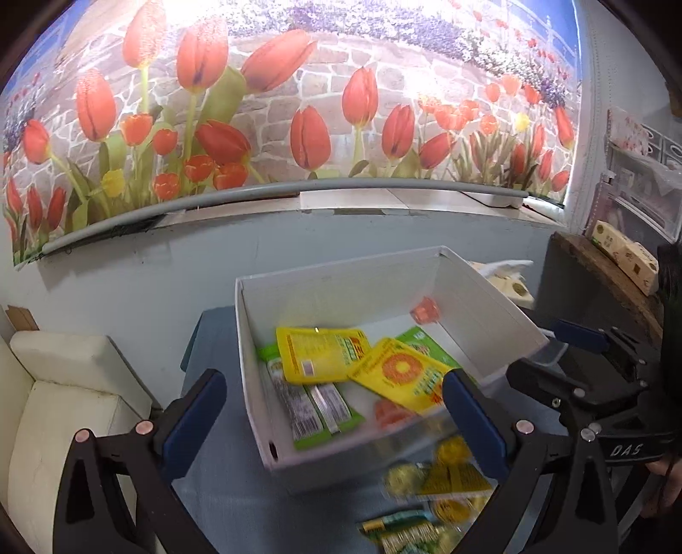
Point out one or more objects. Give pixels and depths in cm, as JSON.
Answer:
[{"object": "white box", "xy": [490, 311], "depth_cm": 28.7}, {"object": "blue table", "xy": [222, 490], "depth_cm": 19.2}, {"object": "pink jelly cup", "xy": [390, 412], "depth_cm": 26.7}, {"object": "yellow sunflower packet", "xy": [399, 375], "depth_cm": 28.3}]

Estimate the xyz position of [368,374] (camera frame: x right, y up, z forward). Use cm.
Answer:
(3.7, -9.2, 29.2)

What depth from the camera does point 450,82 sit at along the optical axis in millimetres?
305

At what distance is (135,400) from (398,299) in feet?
2.639

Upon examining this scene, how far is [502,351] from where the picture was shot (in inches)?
10.73

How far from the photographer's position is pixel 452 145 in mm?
389

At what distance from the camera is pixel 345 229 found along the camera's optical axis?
1.494 feet

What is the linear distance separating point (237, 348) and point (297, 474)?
235mm

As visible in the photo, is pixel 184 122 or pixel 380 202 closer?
pixel 184 122

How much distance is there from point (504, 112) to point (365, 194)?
360 millimetres

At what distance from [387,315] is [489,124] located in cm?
42.8

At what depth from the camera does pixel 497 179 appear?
1.497ft

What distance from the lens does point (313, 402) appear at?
10.65 inches

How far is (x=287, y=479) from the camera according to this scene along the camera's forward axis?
15.2 centimetres

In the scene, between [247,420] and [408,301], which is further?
[408,301]

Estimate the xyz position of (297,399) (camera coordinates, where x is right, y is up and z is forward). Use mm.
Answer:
(-43, -117, 275)

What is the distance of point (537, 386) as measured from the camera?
100mm

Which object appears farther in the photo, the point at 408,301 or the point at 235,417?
the point at 408,301
